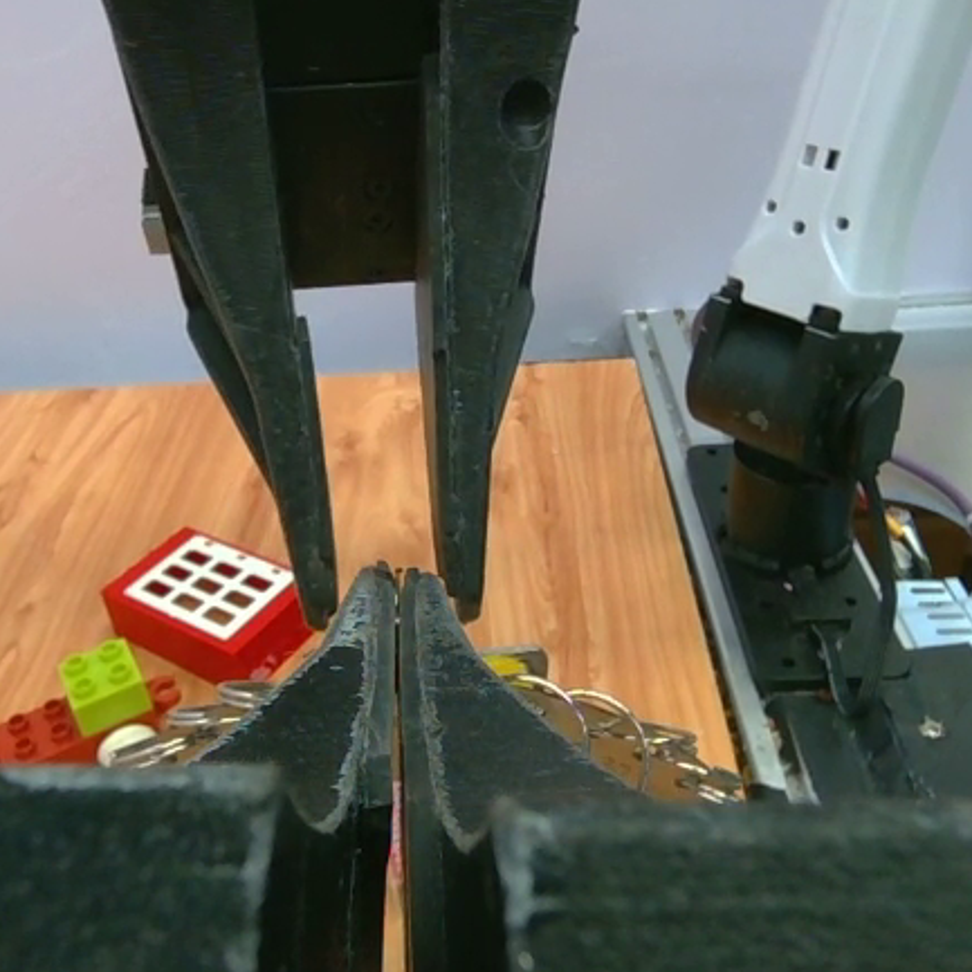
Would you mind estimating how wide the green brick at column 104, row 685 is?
The green brick at column 104, row 685 is roughly 0.031 m across.
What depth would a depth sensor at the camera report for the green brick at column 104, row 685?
Relative to the camera, the green brick at column 104, row 685 sits at a depth of 0.426 m.
